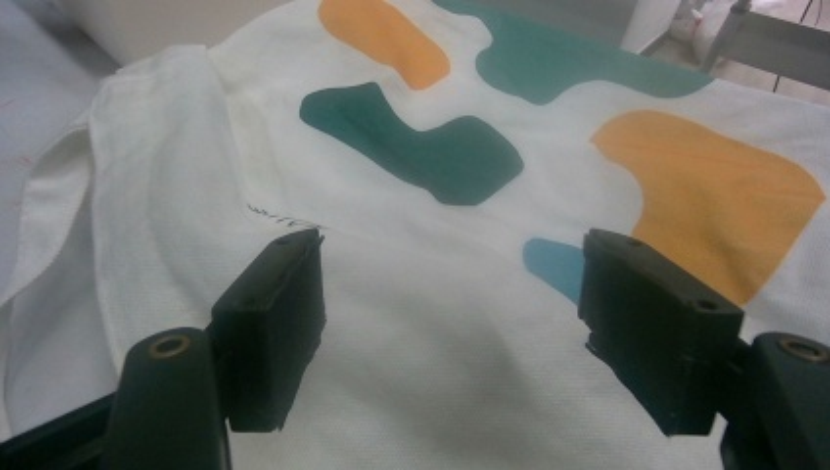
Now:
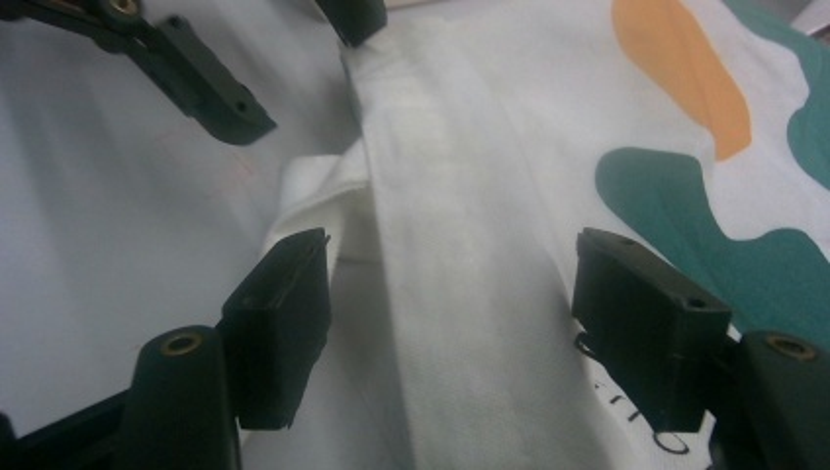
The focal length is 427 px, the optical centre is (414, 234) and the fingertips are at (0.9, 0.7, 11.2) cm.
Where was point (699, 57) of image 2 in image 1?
[398, 30]
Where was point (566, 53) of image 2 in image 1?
[291, 44]
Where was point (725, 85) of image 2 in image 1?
[424, 44]
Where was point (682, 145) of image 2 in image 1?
[367, 78]
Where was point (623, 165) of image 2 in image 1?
[321, 98]
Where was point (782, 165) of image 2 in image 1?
[470, 83]
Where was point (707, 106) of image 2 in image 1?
[405, 58]
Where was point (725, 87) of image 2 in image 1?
[424, 45]
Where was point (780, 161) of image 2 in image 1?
[469, 81]
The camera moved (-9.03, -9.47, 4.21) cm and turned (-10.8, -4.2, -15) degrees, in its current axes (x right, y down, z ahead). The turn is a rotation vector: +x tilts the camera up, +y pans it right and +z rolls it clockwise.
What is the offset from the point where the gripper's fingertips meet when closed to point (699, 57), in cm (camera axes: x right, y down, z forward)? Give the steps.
Same point in image 1: (398, 30)
Lens distortion: small
Without the rotation = (398, 30) rotated by (10.8, 4.2, 15) degrees = (500, -73)
Disparity in x = 500 − 699 = -199 px
Pixels from centre = 500 − 414 = 86 px
Depth = (focal length × move right − pixels from centre × move ahead) ÷ disparity = (427 × (-9.03) − 86 × 4.21) ÷ (-199) = (-3855.81 − 362.06) ÷ (-199) = -4217.87 ÷ (-199) = 21.2 cm
Right of the camera ≈ 14.3 cm
Down from the camera ≈ -8.9 cm
Offset = (right, down, depth) − fingertips = (14.3, -8.9, 21.2) − (0.9, 0.7, 11.2) = (13.4, -9.6, 10.0) cm
Would the fingertips close on that exact spot? no
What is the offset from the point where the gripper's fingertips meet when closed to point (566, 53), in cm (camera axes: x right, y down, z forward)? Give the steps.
Same point in image 1: (291, 44)
Lens distortion: small
Without the rotation = (291, 44) rotated by (10.8, 4.2, 15) degrees = (381, -83)
Disparity in x = 381 − 566 = -185 px
Pixels from centre = 381 − 414 = -33 px
Depth = (focal length × move right − pixels from centre × move ahead) ÷ disparity = (427 × (-9.03) − (-33) × 4.21) ÷ (-185) = (-3855.81 − (-138.93)) ÷ (-185) = -3716.88 ÷ (-185) = 20.1 cm
Right of the camera = (x − centre x) × depth ÷ focal length = (566 − 414) × 20.1 ÷ 427 = 7.2 cm
Down from the camera = (y − centre y) × depth ÷ focal length = (53 − 234) × 20.1 ÷ 427 = -8.5 cm
Offset = (right, down, depth) − fingertips = (7.2, -8.5, 20.1) − (0.9, 0.7, 11.2) = (6.3, -9.2, 8.9) cm
Would the fingertips close on that exact spot? no
